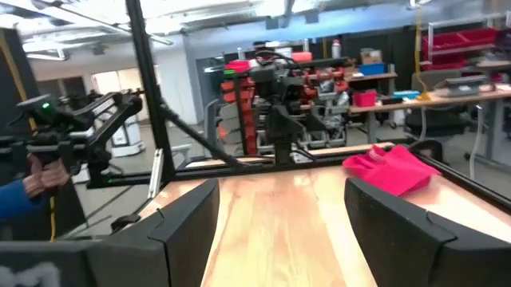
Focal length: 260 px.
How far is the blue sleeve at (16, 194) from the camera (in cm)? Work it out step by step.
True size ≈ 7.8 cm
Endpoints: (12, 181), (23, 214)
Apparent size = sqrt((23 - 12)^2 + (214 - 181)^2) = 35 px
Depth = focal length * true size / apparent size = 260 * 7.8 / 35 = 57.9 cm
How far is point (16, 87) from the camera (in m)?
1.961
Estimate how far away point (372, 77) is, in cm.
395.3
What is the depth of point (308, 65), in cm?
222.5
